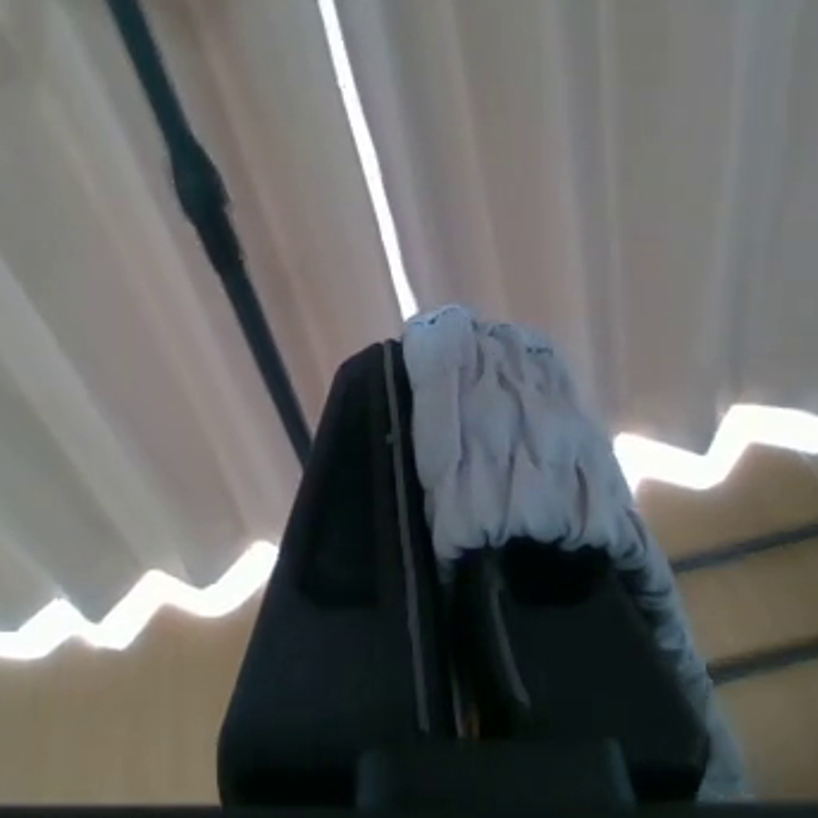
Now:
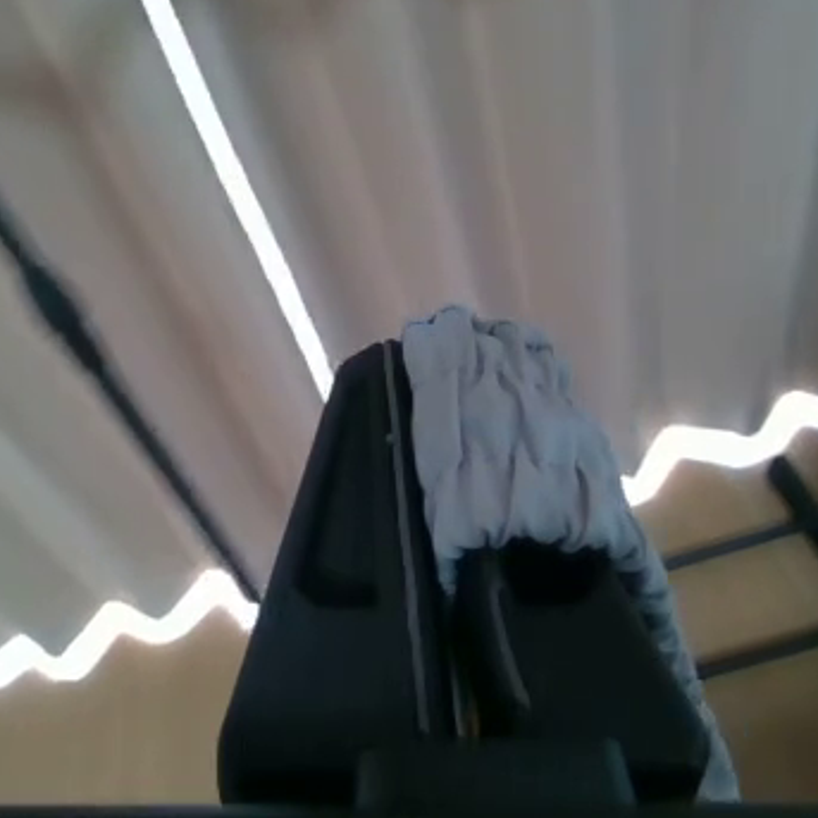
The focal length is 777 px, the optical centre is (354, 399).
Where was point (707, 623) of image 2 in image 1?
[789, 609]
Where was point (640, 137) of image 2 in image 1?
[761, 85]
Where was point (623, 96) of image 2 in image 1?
[752, 38]
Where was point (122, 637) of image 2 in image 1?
[167, 608]
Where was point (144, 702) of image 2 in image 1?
[192, 681]
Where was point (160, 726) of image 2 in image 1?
[210, 706]
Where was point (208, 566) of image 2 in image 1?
[260, 535]
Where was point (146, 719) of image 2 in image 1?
[195, 698]
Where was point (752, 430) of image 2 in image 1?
out of view
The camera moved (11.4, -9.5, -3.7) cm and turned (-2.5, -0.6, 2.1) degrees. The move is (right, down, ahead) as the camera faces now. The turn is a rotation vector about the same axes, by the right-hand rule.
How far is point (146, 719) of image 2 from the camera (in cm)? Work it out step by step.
Same point in image 1: (195, 698)
Lens distortion: small
Corrected for the turn = (195, 698) rotated by (2.5, 0.6, -2.1) degrees = (216, 664)
Shift in x = 216 − 146 = 70 px
Pixels from centre = 216 − 354 = -138 px
Depth = (focal length × move right − pixels from centre × move ahead) / shift = (777 × 11.4 − (-138) × (-3.7)) / 70 = (8857.8 − 510.6) / 70 = 8347.2 / 70 = 119.2 cm
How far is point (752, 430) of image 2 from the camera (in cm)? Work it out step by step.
Same point in image 1: out of view, so can't triangulate
Depth by eye ≈ 114.5 cm
